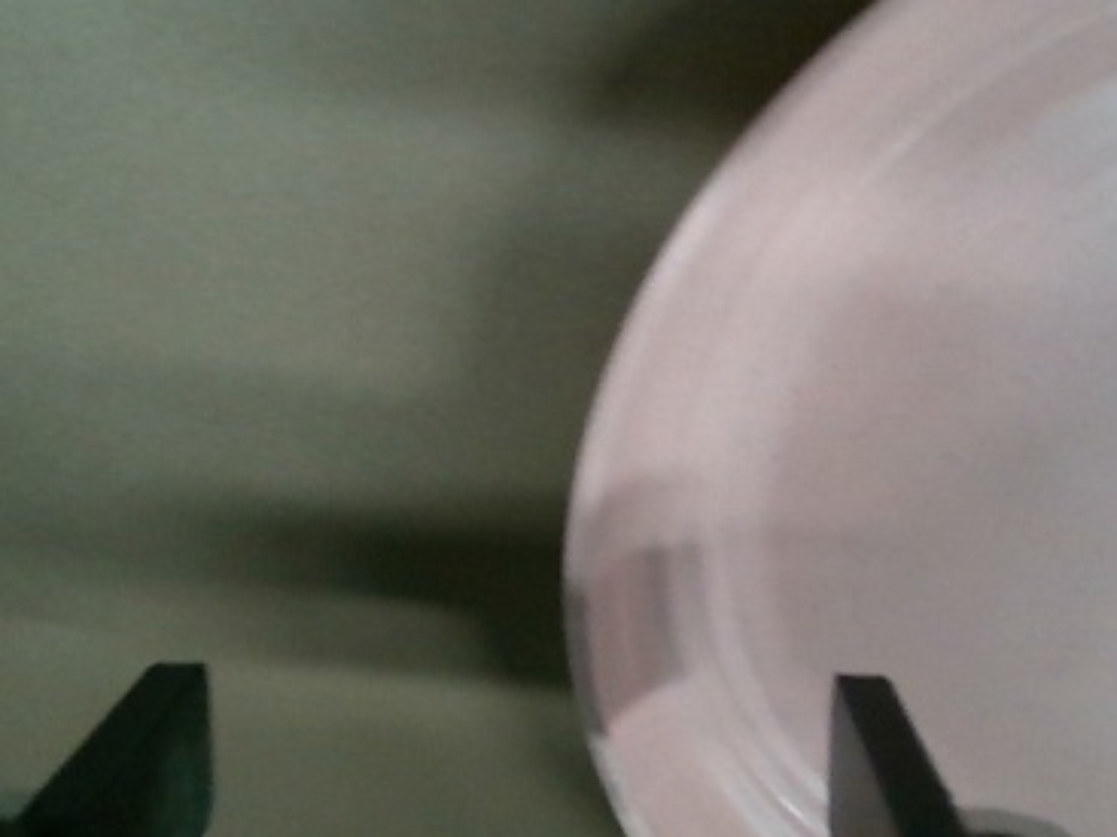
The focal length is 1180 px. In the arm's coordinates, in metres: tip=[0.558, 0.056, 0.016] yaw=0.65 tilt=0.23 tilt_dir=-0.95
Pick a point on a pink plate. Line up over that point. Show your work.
Pink plate: at (1081, 381)
Where the gripper would land: (527, 664)
Gap right in the picture ≈ 0.080 m
Gap up in the picture ≈ 0.047 m
Picture right, in the arm's axes = (cos(yaw), sin(yaw)) = (cos(0.65), sin(0.65)) = (0.796, 0.605)
Picture up, in the arm's axes = (-sin(yaw), cos(yaw)) = (-0.605, 0.796)
Move = gap right × picture right + gap up × picture up = 0.080 × (0.796, 0.605) + 0.047 × (-0.605, 0.796) = (0.035, 0.086) m
New position = tip + move = (0.558, 0.056) + (0.035, 0.086) = (0.593, 0.142) m
Distance to move = √(0.035² + 0.086²) = 0.093 m
Lined up already (within 0.02 m)? 0.093 ≥ 0.02, so no
